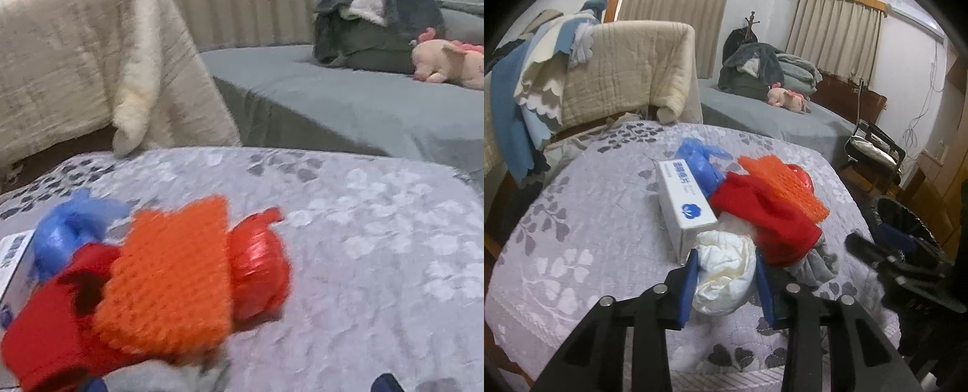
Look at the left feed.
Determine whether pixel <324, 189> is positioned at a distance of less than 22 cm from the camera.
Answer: no
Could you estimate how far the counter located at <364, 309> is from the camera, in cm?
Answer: 22.1 cm
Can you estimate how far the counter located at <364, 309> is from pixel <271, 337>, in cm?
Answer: 6.1 cm
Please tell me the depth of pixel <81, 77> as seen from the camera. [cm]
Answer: 55.0 cm
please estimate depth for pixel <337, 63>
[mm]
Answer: 1486 mm
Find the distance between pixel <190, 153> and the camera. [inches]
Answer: 19.0 in
